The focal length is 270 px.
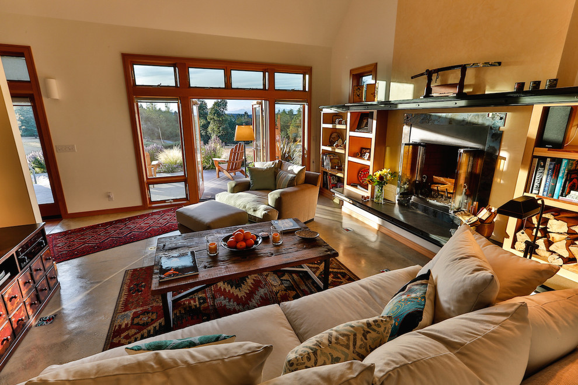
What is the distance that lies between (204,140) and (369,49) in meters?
6.12

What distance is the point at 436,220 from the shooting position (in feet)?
11.0

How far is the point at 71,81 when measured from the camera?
4.09 m

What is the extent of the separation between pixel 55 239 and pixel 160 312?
8.12 ft

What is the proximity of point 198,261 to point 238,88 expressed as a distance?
3.74 m

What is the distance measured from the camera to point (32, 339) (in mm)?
2014

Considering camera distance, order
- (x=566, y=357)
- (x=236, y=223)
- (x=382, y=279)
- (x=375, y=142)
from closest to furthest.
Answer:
1. (x=566, y=357)
2. (x=382, y=279)
3. (x=236, y=223)
4. (x=375, y=142)

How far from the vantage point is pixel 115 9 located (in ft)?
12.9

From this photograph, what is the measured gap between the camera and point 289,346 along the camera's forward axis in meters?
1.34

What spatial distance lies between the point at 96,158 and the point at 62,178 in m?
0.58

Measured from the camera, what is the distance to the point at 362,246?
3455mm

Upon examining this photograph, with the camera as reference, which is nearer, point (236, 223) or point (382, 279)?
point (382, 279)

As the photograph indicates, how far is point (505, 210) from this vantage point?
154cm

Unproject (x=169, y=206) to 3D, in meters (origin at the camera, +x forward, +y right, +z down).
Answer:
(4.96, -2.17, 0.26)

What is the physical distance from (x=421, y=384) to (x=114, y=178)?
201 inches

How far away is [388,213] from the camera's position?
3.66m

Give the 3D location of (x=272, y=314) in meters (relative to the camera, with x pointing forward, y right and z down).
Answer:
(1.57, -0.09, 0.70)

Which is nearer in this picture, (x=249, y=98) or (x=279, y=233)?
(x=279, y=233)

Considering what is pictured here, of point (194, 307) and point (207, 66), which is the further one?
point (207, 66)

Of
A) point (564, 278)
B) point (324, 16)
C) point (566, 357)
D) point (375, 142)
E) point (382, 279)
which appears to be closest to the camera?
point (566, 357)

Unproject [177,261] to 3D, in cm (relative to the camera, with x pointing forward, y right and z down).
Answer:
(212, -86, 53)

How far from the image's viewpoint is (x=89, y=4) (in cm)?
383

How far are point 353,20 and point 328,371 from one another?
539cm
